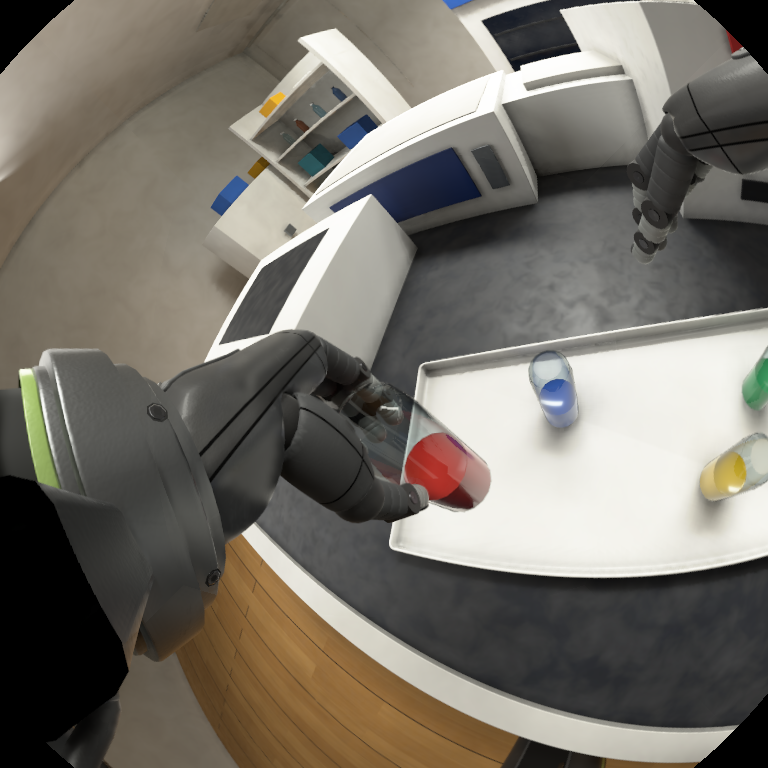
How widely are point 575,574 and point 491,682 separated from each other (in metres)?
0.172

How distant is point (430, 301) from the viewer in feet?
1.806

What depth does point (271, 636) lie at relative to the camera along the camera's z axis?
1.401 m

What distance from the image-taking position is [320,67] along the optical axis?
4.058 feet

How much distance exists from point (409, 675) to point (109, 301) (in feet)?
11.723

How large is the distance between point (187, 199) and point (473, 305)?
12.335ft

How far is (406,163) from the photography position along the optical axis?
50.5 cm

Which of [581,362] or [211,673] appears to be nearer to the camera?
[581,362]

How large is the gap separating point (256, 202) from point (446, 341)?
2.777 metres

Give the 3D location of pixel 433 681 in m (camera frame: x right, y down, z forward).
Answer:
(0.061, 0.369, 0.233)

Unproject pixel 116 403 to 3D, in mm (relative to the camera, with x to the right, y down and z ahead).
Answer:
(-38, 3, 30)

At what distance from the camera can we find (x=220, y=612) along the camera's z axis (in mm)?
1818

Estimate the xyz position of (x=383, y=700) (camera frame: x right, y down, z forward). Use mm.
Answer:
(-2, 1522, 843)

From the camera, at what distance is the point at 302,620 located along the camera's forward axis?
1.340 meters

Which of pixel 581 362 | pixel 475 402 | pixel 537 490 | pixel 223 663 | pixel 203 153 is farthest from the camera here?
pixel 203 153

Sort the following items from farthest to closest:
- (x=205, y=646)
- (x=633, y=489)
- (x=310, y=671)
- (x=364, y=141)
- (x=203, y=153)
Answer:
1. (x=203, y=153)
2. (x=205, y=646)
3. (x=310, y=671)
4. (x=364, y=141)
5. (x=633, y=489)

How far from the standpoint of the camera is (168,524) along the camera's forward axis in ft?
0.097

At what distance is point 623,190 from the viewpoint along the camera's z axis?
352 millimetres

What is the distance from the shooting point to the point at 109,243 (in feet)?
6.270

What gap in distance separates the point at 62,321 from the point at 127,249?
3.385 feet

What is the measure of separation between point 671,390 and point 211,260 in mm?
3797

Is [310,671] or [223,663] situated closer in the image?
[310,671]

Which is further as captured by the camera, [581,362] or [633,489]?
[581,362]
